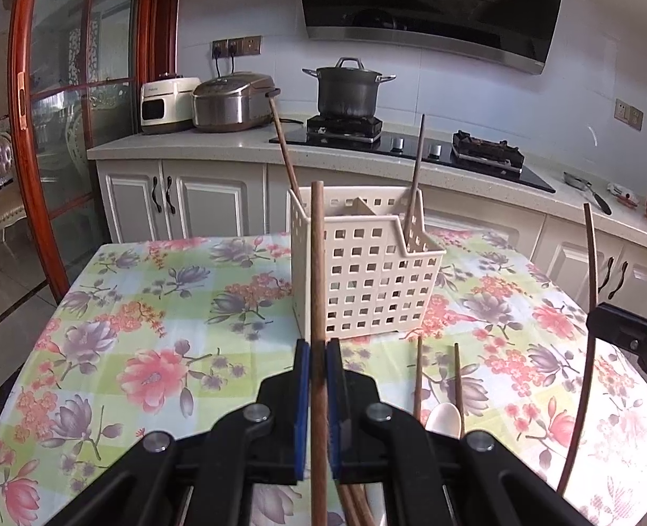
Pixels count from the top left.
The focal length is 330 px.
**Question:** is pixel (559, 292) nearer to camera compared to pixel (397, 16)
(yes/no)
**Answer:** Yes

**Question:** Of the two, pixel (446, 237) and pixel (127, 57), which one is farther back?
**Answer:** The more distant is pixel (127, 57).

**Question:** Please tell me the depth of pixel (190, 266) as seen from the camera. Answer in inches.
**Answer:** Estimated at 18.3 inches.

